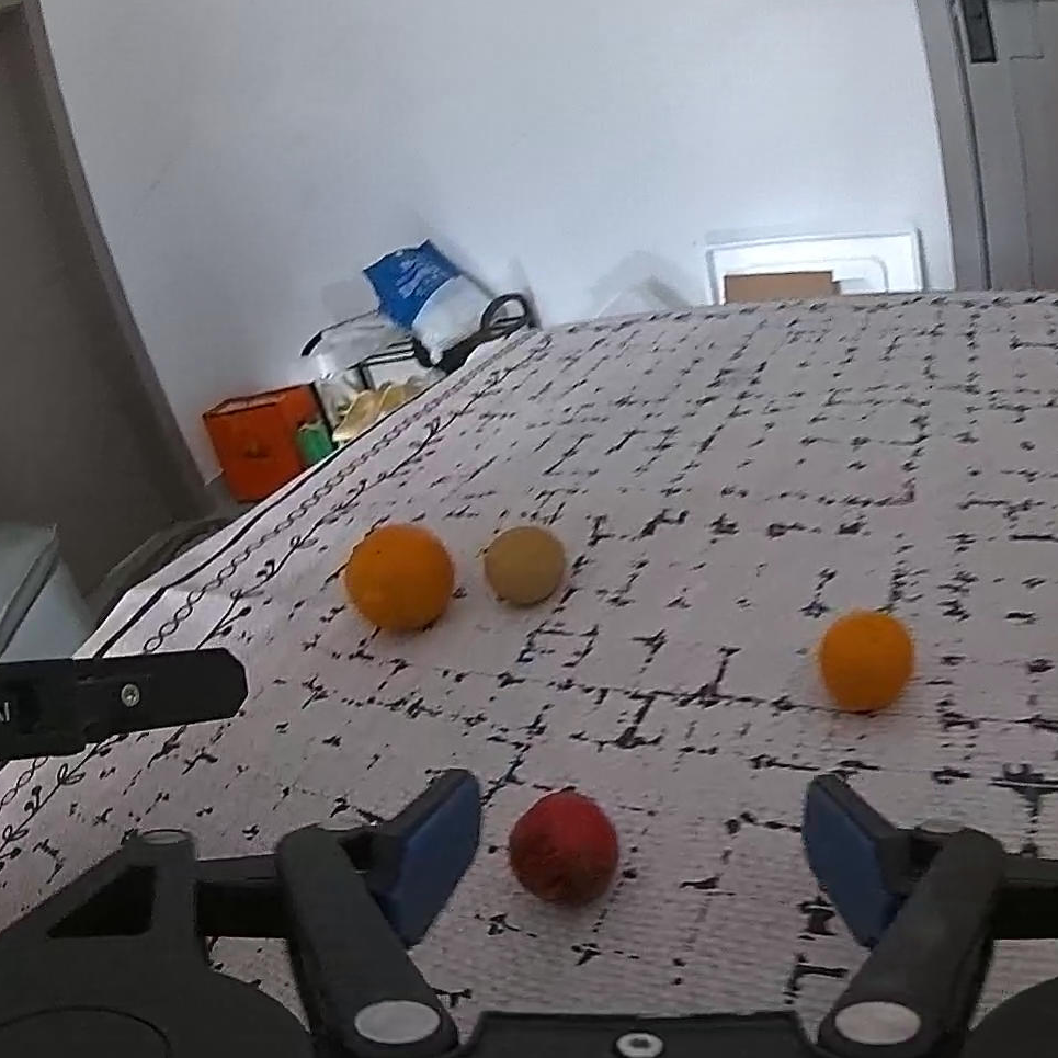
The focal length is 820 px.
If I tell someone to run a cable straight from the camera to one object, which needs less cable, the red fruit at (564, 850) or the small orange fruit at (399, 577)?
the red fruit
If both were the same real size, which would look bigger in the photo: the red fruit at (564, 850) or the small orange fruit at (399, 577)?
the red fruit
A speaker who always confuses left and right asks for 'the right one' of the red fruit at (564, 850) and the small orange fruit at (399, 577) in this picture. Which do they actually want, the small orange fruit at (399, 577) or the red fruit at (564, 850)?
the small orange fruit
In top-left-origin pixel coordinates, is the y of the small orange fruit at (399, 577) minus the y of the red fruit at (564, 850) positive or negative?
negative
If objects are stored in an array ordered by image column, with index 0 at the left, which gets the last index: the small orange fruit at (399, 577) or the red fruit at (564, 850)?
the red fruit
